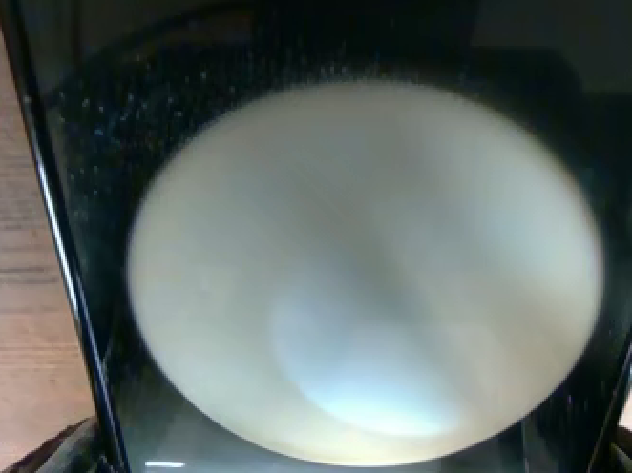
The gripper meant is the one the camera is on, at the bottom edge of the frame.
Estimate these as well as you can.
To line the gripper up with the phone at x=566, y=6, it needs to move 2.0 centimetres to the right.
